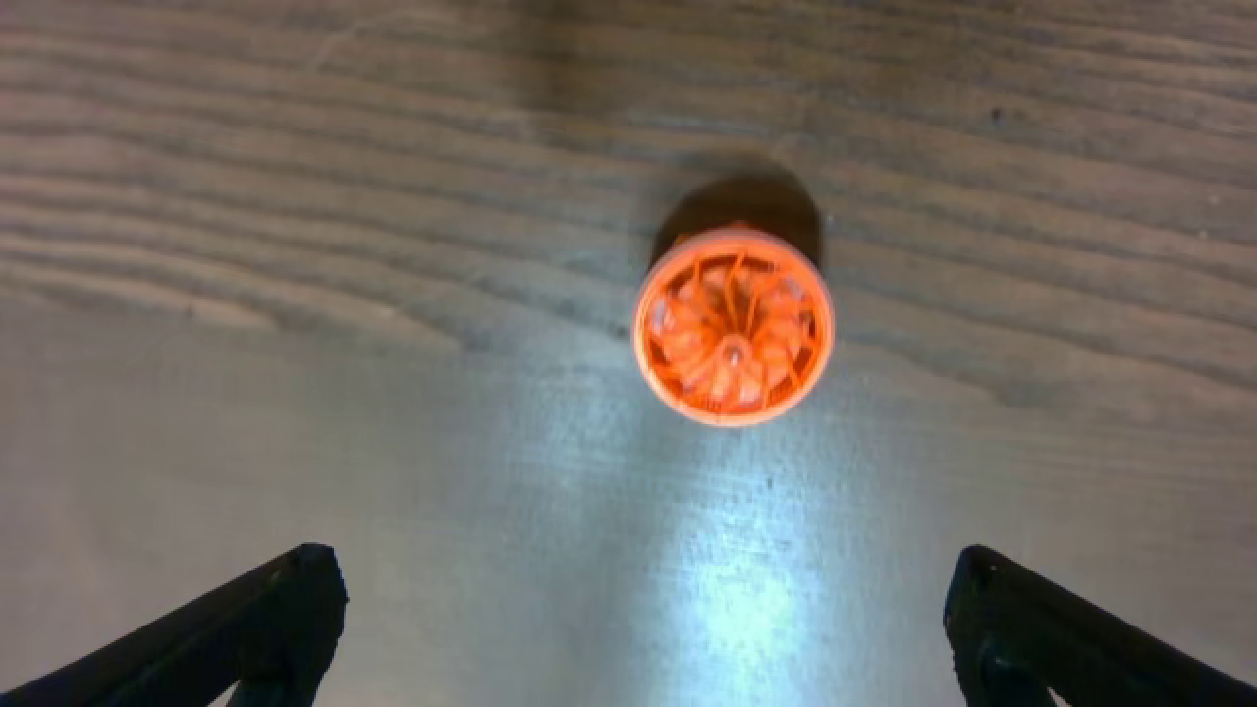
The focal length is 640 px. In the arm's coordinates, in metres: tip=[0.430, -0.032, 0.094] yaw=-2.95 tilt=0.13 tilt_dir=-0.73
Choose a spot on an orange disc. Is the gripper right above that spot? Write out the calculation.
Orange disc: at (735, 311)
Going straight down, the gripper lands at: (655, 380)
Error right in the picture ≈ 0.020 m
Error up in the picture ≈ 0.020 m
Picture right, in the arm's axes = (cos(yaw), sin(yaw)) = (cos(-2.95), sin(-2.95)) = (-0.982, -0.190)
Picture up, in the arm's axes = (-sin(yaw), cos(yaw)) = (0.190, -0.982)
Move = error right · picture right + error up · picture up = 0.020 · (-0.982, -0.190) + 0.020 · (0.190, -0.982) = (-0.016, -0.023) m
New position = tip + move = (0.430, -0.032) + (-0.016, -0.023) = (0.414, -0.055) m
Distance to move = √((-0.016)² + (-0.023)²) = 0.028 m
Lined up (within 0.02 m)? 0.028 ≥ 0.02, so no
